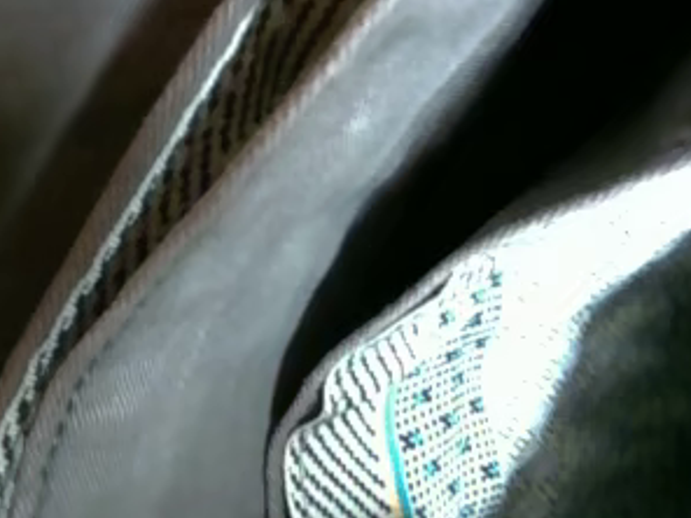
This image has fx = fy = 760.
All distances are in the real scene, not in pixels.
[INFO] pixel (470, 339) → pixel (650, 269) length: 4 cm
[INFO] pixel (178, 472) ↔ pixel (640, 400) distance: 9 cm
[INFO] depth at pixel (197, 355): 7 cm
